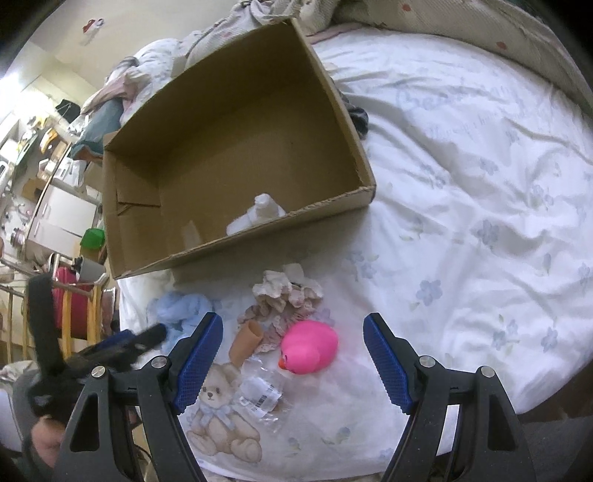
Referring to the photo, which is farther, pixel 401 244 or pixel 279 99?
pixel 279 99

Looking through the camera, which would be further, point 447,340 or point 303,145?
point 303,145

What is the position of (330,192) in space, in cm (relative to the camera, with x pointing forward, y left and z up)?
(22.3, -3.6, 6.6)

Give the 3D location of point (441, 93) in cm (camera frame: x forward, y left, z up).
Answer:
(19.7, -19.5, 21.7)

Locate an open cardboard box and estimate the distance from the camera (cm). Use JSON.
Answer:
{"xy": [237, 156], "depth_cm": 25.1}

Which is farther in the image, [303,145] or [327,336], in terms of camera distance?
[303,145]

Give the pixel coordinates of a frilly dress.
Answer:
(285, 300)

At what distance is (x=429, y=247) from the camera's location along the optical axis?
176 millimetres

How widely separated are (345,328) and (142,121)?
321 mm

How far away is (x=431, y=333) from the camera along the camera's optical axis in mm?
153

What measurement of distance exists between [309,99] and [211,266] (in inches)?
9.14

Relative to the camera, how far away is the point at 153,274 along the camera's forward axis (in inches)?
11.99

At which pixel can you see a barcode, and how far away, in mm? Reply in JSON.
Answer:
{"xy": [261, 393], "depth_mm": 181}

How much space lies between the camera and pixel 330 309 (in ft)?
0.651

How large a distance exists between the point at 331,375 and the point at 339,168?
7.78 inches

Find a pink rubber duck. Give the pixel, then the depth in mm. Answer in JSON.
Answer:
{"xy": [310, 347], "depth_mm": 159}

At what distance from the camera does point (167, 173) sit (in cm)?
29.0

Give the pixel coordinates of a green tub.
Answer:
(93, 237)

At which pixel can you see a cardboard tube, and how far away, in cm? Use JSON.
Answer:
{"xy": [247, 341], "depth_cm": 19.1}

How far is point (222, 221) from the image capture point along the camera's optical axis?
262 mm

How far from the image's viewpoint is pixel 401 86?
0.739 feet

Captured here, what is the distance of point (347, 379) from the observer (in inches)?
6.70

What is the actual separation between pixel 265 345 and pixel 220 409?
0.104 m
